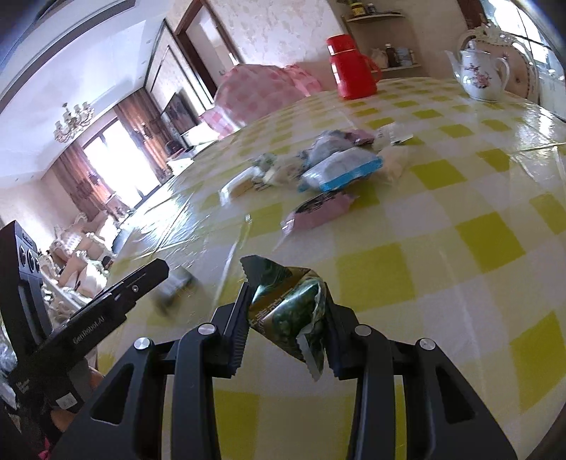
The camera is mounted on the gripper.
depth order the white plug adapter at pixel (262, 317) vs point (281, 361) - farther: Can't see any white plug adapter.
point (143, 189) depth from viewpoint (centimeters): 419.1
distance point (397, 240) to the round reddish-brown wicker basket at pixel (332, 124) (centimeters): Not in frame.
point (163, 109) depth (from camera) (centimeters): 356.6
